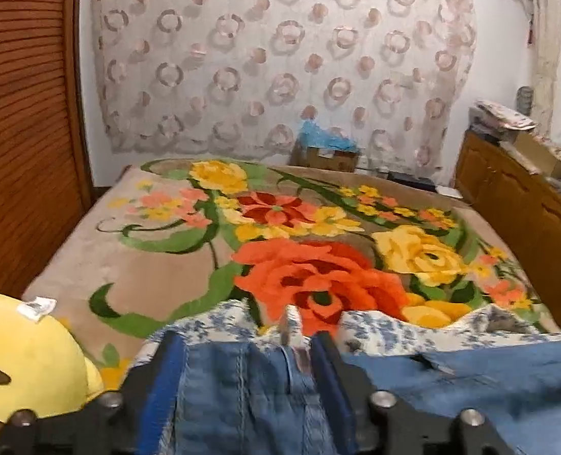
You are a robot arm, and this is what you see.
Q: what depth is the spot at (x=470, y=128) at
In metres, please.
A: 1.854 metres.
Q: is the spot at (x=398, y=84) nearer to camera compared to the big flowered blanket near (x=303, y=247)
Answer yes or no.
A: No.
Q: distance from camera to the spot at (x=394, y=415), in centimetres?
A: 6.6 centimetres.
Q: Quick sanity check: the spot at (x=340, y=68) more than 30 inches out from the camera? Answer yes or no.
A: Yes.
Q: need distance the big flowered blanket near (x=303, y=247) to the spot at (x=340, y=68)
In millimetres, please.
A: 1321 millimetres.
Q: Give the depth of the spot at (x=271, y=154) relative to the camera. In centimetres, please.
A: 191.5 centimetres.
